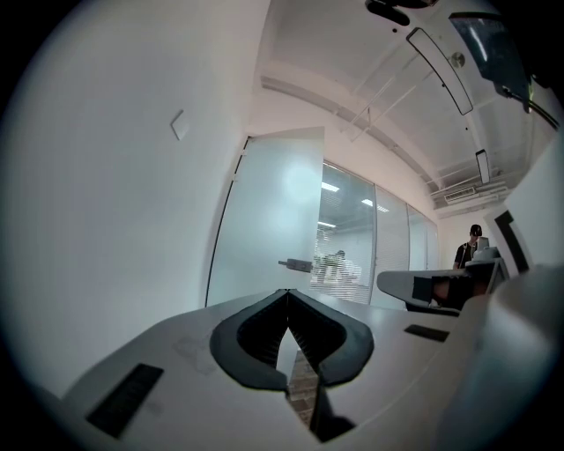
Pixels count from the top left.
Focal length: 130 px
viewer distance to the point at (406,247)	1.899 metres
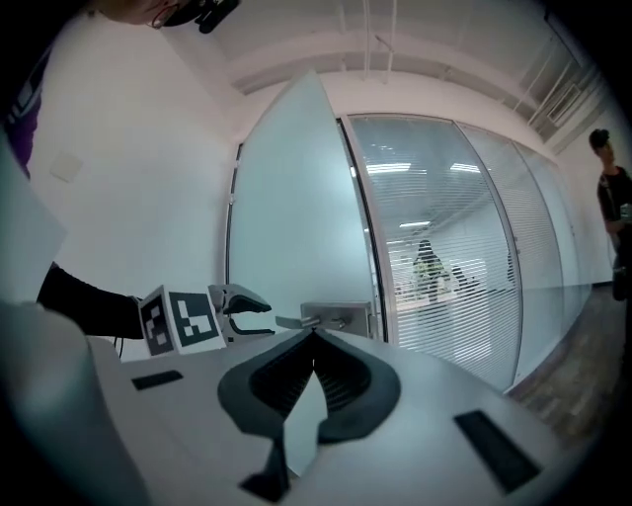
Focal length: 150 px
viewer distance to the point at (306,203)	0.389 metres
